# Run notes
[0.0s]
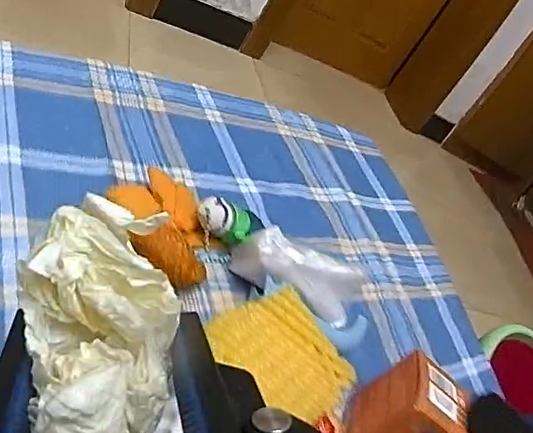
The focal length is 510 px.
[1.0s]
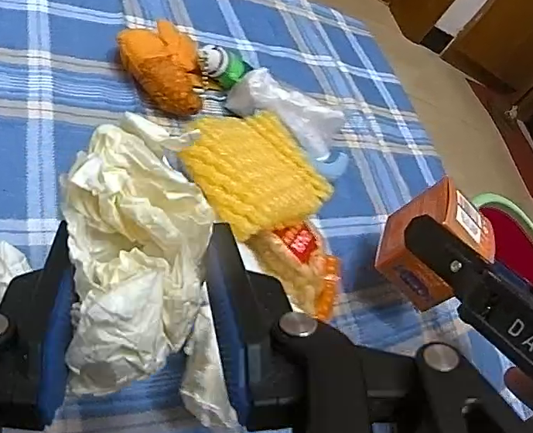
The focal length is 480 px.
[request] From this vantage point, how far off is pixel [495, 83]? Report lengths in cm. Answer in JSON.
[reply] {"estimate_cm": 253.6}
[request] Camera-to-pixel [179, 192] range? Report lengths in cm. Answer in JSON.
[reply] {"estimate_cm": 10.9}
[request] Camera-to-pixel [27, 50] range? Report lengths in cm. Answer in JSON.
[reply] {"estimate_cm": 22.1}
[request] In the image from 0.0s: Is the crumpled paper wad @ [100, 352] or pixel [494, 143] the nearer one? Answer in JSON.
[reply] {"estimate": "crumpled paper wad @ [100, 352]"}
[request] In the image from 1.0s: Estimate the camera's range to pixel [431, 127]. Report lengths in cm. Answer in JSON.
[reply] {"estimate_cm": 179.5}
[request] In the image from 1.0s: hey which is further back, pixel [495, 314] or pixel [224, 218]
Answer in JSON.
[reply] {"estimate": "pixel [224, 218]"}
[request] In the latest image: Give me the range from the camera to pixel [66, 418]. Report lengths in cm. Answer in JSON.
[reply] {"estimate_cm": 15.6}
